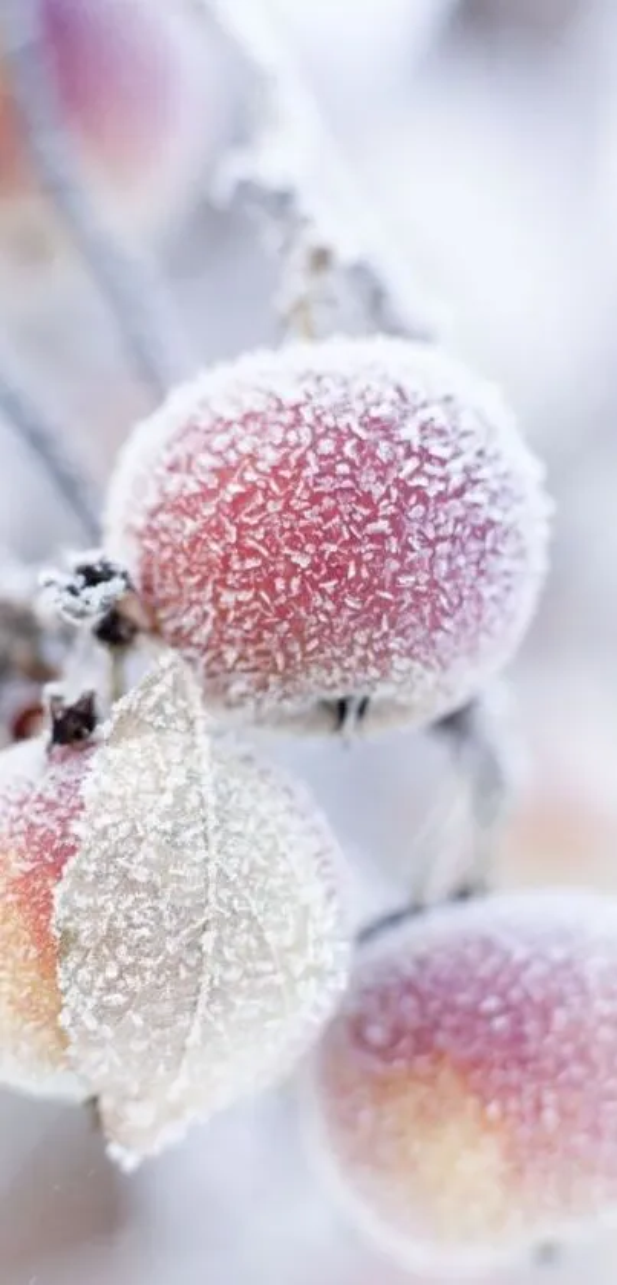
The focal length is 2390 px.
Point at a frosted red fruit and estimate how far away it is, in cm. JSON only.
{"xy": [334, 529], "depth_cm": 18.8}
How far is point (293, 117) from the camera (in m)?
0.239
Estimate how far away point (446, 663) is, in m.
0.196
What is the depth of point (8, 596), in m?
0.218
